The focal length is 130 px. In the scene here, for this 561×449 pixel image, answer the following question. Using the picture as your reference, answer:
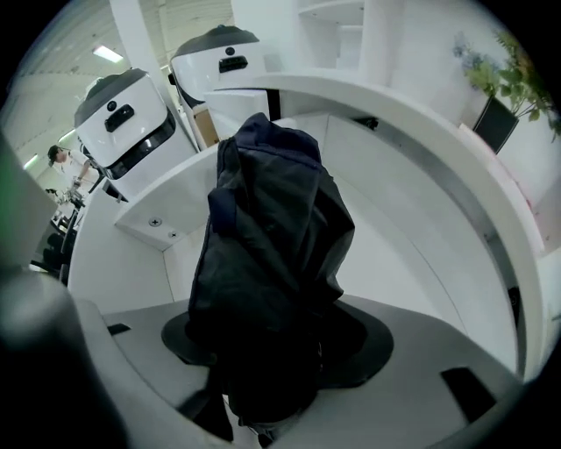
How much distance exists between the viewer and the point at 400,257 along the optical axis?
139 mm

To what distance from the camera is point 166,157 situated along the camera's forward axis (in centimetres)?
60.5

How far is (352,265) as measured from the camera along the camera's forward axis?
0.143 meters

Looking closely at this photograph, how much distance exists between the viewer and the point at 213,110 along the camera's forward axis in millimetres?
300

